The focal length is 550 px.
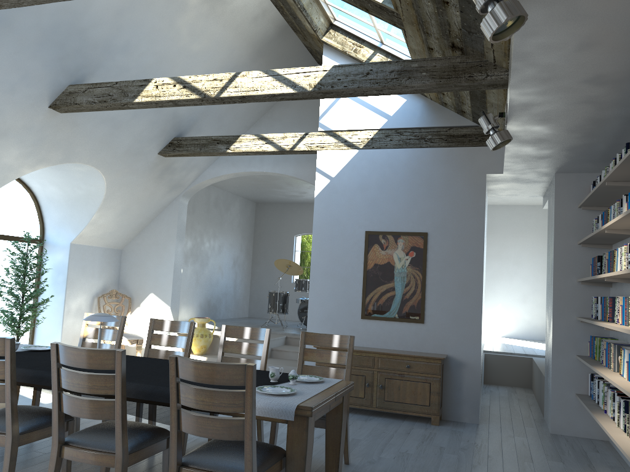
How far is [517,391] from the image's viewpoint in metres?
8.12

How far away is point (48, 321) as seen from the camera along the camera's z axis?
7.98 m

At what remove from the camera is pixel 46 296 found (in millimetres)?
8042

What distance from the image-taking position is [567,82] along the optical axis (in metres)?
3.45

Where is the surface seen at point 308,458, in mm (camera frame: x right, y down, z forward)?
(-36, 1233, 3024)

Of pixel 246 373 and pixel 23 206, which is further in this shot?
pixel 23 206

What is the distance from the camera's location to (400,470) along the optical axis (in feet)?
14.0

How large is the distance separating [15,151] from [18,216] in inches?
84.5

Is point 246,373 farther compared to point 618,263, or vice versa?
point 618,263

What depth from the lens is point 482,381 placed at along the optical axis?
23.4ft

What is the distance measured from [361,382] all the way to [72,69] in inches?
177

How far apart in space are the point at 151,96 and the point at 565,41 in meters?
3.83

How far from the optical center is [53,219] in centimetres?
807

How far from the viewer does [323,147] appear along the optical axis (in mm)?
6844

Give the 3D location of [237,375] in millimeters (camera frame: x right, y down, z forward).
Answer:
(-370, 670, 2613)

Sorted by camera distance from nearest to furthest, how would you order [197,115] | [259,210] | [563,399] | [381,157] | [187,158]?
[563,399] → [381,157] → [197,115] → [187,158] → [259,210]

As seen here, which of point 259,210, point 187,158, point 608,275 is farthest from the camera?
point 259,210

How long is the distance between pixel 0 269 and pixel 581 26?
24.7ft

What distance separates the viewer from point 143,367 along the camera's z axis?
390 cm

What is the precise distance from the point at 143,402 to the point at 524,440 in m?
3.87

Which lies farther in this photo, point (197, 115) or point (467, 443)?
point (197, 115)

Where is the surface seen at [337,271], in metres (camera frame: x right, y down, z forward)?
(0.27, 0.44, 6.61)

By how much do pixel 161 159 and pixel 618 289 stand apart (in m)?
5.92
